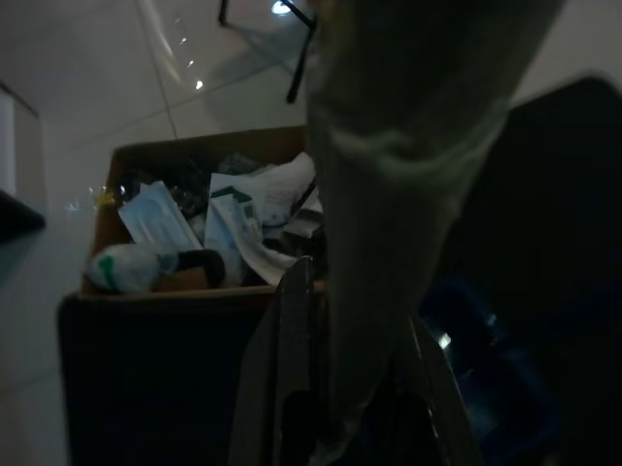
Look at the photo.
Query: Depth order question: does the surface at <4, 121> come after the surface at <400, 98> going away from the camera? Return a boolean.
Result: True
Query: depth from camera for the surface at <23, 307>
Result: About 78.4cm.
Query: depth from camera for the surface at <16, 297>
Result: About 79.4cm.
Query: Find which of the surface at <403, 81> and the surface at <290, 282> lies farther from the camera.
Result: The surface at <290, 282>.
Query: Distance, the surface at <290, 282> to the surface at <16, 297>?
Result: About 94.0cm.
